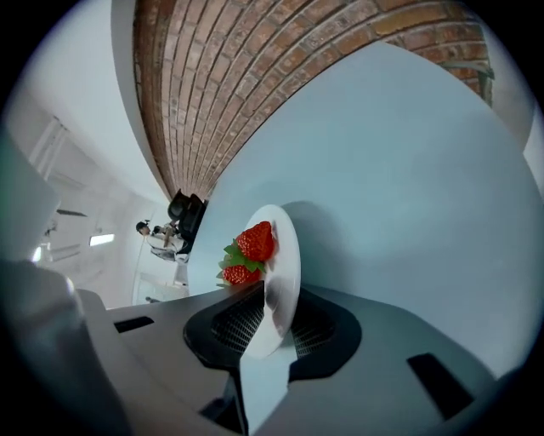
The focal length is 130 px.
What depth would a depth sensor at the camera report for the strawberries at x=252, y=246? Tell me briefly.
Estimated at 122 mm.
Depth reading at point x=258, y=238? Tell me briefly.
About 122 mm.
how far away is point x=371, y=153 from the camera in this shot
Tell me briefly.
Depth: 88 mm.
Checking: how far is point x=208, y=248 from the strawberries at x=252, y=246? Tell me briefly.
About 352 mm apart.
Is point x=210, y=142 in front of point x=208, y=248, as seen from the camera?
No
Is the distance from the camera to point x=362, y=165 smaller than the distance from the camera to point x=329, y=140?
Yes
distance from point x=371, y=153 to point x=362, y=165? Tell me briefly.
That's roughly 14 mm.
